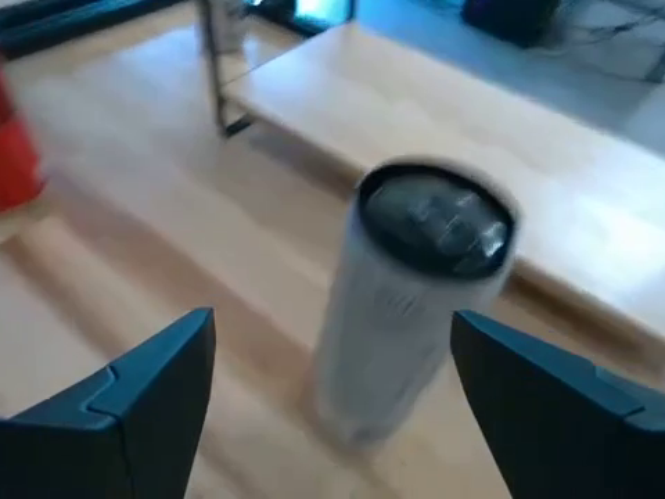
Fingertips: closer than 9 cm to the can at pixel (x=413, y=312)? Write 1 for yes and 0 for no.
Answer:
1
